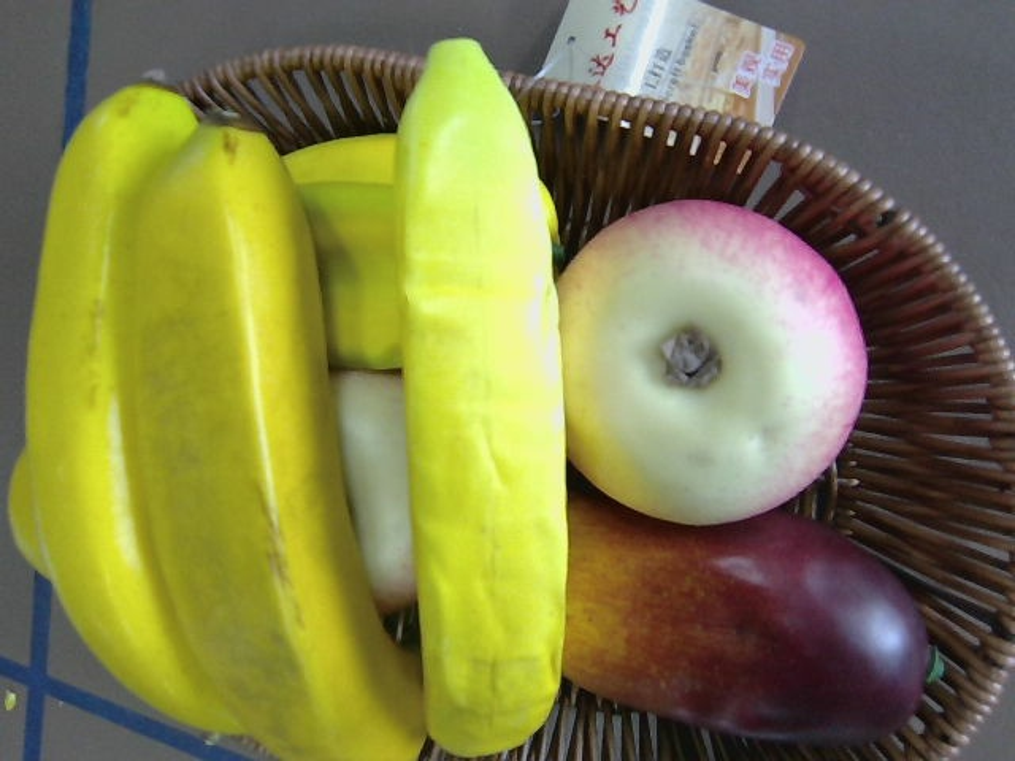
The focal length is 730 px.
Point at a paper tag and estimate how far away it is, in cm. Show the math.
Position in the image: (682, 51)
Edge pixels: (560, 25), (791, 75)
Apparent span = √((791 − 560)² + (75 − 25)²) = 236 px
True span ≈ 7.1 cm
Depth = focal length × true span ÷ apparent span = 730 × 7.1 ÷ 236 = 22.0 cm
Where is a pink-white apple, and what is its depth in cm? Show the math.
Position in the image: (714, 336)
Edge pixels: (705, 202), (723, 520)
Apparent span = √((723 − 705)² + (520 − 202)²) = 319 px
True span ≈ 7.5 cm
Depth = focal length × true span ÷ apparent span = 730 × 7.5 ÷ 319 = 17.2 cm
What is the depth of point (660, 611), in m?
0.188
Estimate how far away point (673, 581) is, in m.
0.187
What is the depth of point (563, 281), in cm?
18.3
